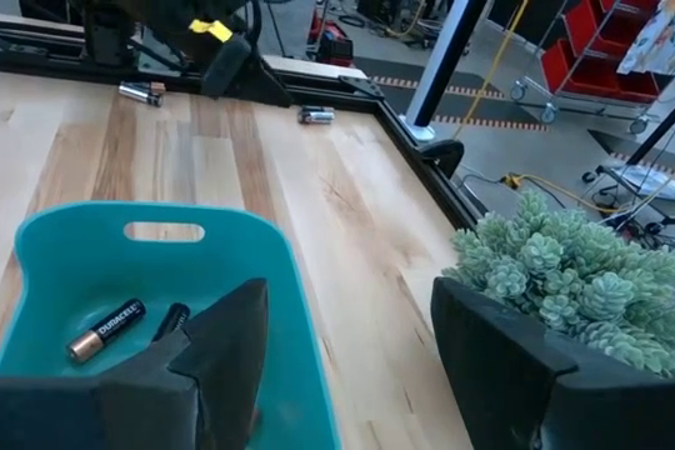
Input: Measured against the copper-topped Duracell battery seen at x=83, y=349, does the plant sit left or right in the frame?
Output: Right.
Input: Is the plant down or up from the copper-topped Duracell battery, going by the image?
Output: Up.
